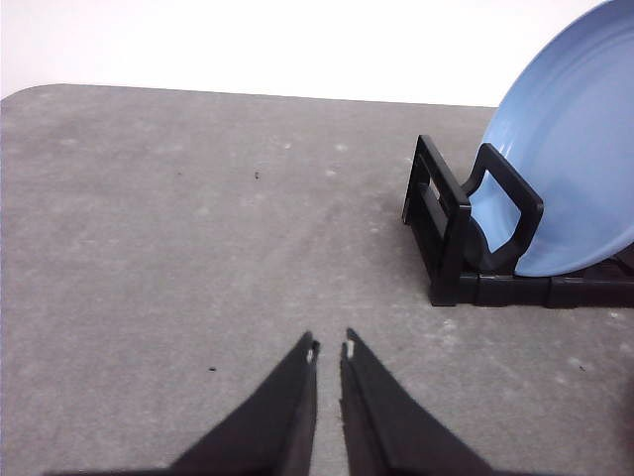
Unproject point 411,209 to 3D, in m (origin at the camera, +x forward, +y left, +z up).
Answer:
(0.398, -0.072, 0.025)

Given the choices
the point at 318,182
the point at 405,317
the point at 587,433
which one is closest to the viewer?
the point at 587,433

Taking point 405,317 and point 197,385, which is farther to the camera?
point 405,317

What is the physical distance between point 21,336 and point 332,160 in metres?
0.343

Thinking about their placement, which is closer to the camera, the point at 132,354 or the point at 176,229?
the point at 132,354

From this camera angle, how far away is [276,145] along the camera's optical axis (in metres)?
0.537

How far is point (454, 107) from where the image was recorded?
0.719m

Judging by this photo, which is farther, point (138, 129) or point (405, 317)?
point (138, 129)

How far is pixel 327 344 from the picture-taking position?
0.275 meters

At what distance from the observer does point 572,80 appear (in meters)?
0.356

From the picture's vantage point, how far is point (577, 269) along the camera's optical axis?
0.267m

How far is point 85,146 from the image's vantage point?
496mm

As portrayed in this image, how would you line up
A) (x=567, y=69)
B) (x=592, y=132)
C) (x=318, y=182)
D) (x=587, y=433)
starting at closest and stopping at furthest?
(x=587, y=433), (x=592, y=132), (x=567, y=69), (x=318, y=182)

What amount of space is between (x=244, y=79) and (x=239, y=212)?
1.213ft

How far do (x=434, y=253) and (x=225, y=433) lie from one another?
26.6 cm

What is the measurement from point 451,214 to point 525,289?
0.261 ft

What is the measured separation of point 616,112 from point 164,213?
13.88 inches

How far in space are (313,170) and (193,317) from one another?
0.245 meters

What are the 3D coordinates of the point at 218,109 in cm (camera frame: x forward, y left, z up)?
(63.0, 15.6, 17.8)

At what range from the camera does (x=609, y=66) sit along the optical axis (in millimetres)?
323

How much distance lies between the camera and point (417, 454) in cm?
7.2

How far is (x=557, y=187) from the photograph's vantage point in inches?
13.20

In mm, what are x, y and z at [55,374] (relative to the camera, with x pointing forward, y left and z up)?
(244, 148, -74)
